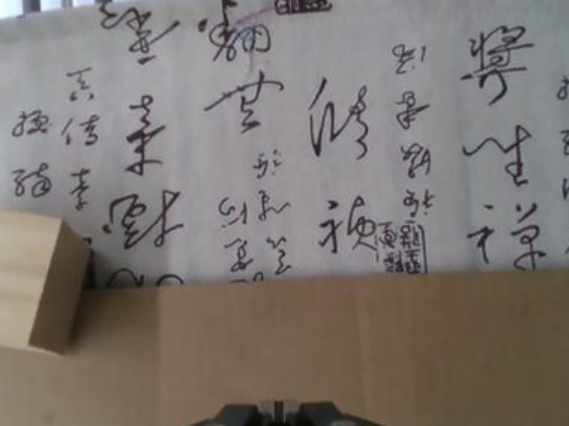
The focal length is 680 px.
Operator: How far back from the lens is the spot at (434, 210), in cm?
Robot: 38.3
Operator: From the camera, how far is the spot at (325, 105), in cm?
Robot: 38.7
Operator: Let me know the depth of the spot at (344, 261). Use cm.
Robot: 37.8
Operator: What's the length of the vector from the spot at (183, 161) to the spot at (218, 126), in cm?
Robot: 2.8
Operator: the depth at the spot at (152, 162), in cm?
Robot: 37.9
